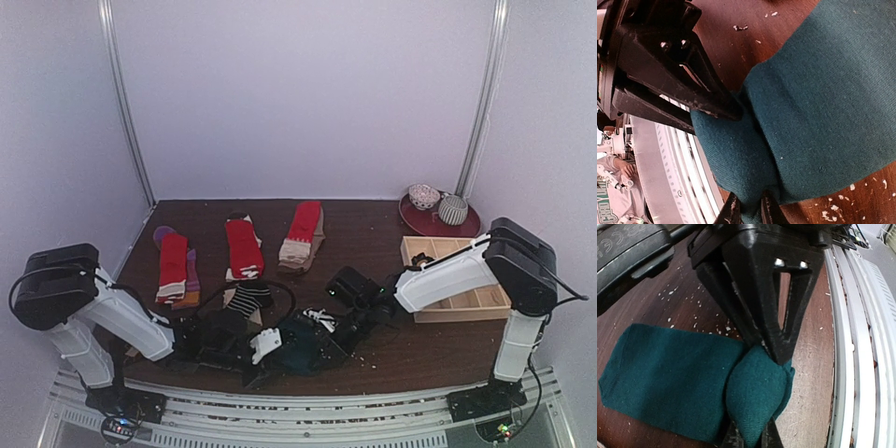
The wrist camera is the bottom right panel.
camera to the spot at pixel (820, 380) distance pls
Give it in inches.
4.8 inches
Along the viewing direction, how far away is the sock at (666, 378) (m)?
0.109 meters
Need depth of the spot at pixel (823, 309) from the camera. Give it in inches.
6.3 inches
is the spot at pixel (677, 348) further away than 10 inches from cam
No
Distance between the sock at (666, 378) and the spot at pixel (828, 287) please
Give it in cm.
20.7 centimeters
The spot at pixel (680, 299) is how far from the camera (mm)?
156 millimeters
